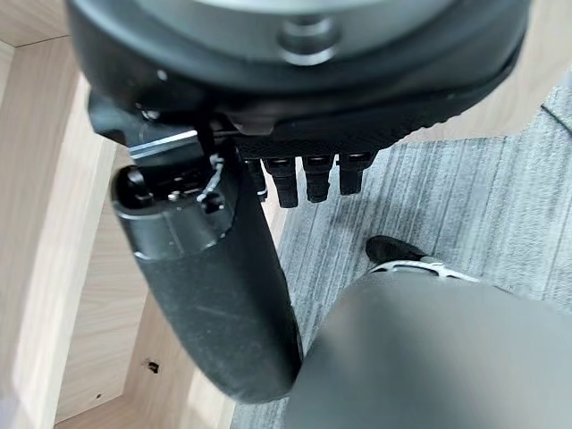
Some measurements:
What's the straight distance from point 559,292 over to point 281,283? Answer in centimetres. About 63.5cm.
For this image, determine the depth of point 559,292. Answer in centimetres. About 47.4cm.
Estimate depth: point 12,410. Answer in centimetres. About 32.7cm.
How much distance separates the camera from point 281,283? Answer in centimetres. About 8.2cm.
